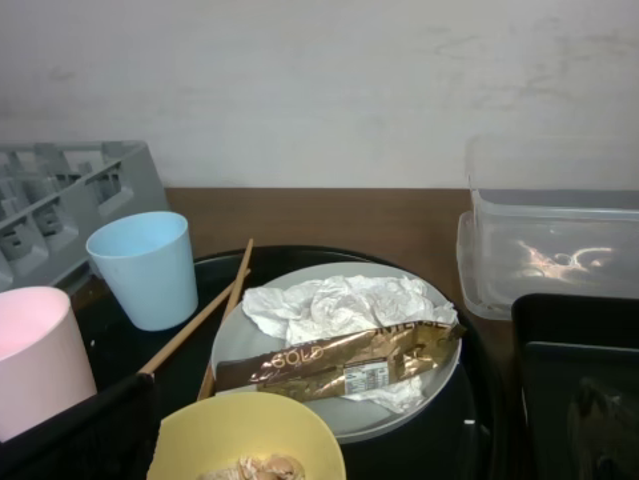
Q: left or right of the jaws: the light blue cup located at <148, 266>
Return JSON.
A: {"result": "left"}
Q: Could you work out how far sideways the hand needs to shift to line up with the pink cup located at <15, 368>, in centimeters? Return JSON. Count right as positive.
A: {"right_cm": -19.1}
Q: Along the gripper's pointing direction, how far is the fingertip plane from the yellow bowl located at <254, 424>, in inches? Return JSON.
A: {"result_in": 4.2}
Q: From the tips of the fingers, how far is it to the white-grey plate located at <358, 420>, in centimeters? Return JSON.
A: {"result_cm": 20.7}
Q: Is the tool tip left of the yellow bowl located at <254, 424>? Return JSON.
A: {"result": false}
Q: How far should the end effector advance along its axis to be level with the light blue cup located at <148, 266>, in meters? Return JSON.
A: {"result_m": 0.220}
